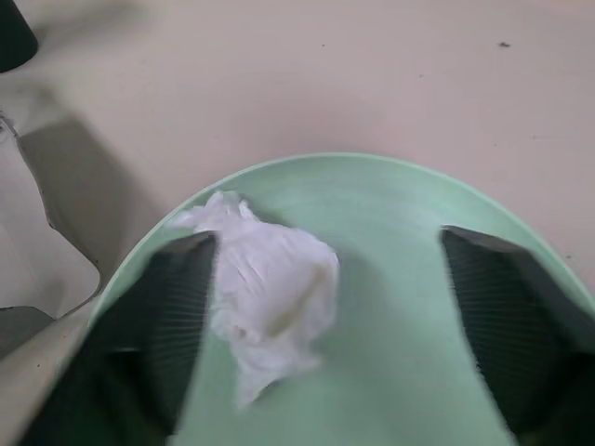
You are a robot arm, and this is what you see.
Operator: Need the camera-distance difference: point (76,111) minus point (378,260). (Unit: inches)
Robot: Close to 3.2 inches.
Operator: Need the camera-distance difference: point (66,111) minus point (467,216). (Unit: inches)
Robot: Close to 3.4 inches.
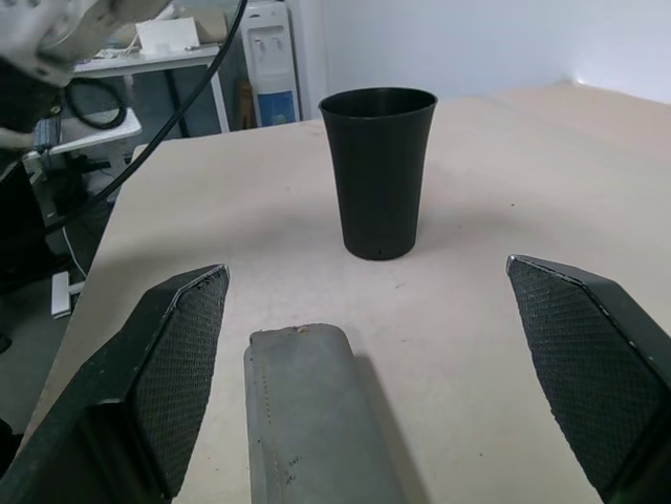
Operator: Need the camera-distance difference: point (437,422) minus point (131,324). (Unit: inches)
Robot: Close to 5.0 inches.
Operator: Need the camera-distance difference: point (367,207) minus point (403,461). (Unit: inches)
Robot: Close to 4.3 inches.
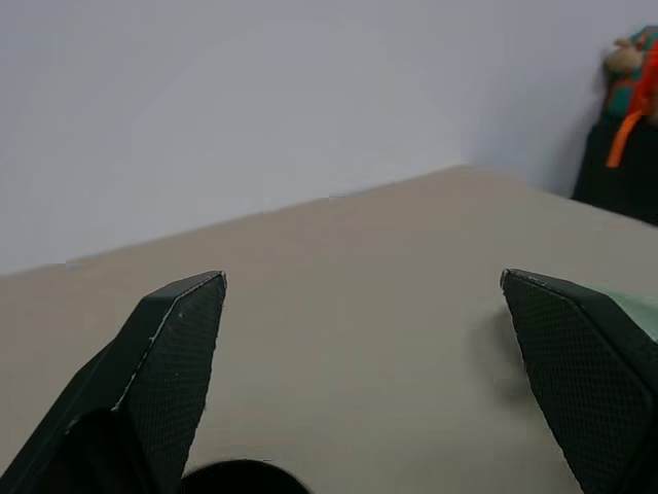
Operator: Need the camera-distance difference: point (535,329) minus point (167,437). (Unit: inches)
Robot: Close to 0.8 inches.
Operator: Need the camera-distance difference: point (494,186) minus point (171,448). (Unit: inches)
Robot: Close to 28.9 inches.
